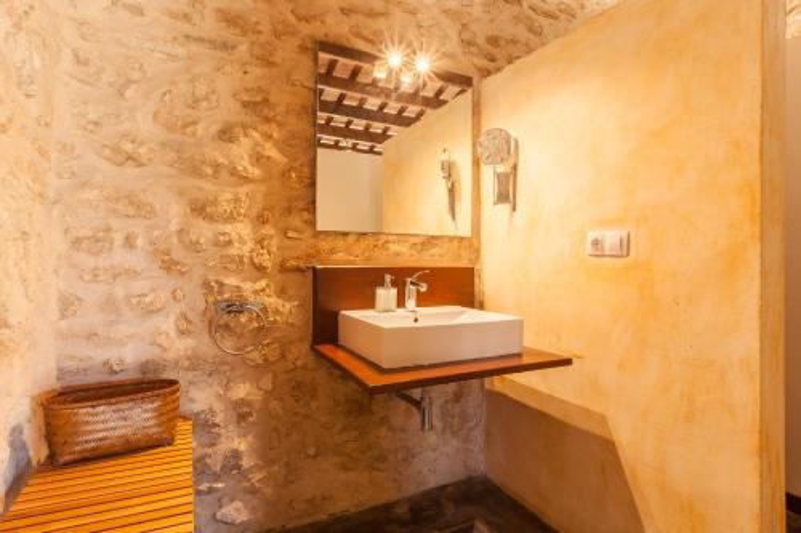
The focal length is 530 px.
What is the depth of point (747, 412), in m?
1.45
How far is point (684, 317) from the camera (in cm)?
158.5
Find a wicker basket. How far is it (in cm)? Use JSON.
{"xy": [111, 418], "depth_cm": 150.2}
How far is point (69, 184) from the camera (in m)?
1.67
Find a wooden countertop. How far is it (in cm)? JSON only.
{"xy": [434, 373], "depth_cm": 158.5}
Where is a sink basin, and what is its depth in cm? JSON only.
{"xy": [430, 335], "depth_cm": 166.9}
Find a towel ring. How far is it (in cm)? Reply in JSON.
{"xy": [237, 311], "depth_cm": 187.0}
